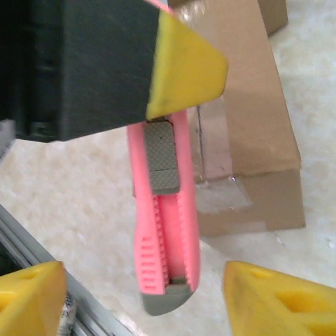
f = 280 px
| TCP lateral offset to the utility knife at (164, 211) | 1 centimeter to the right. |
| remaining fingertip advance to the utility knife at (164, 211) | 5 centimeters. |
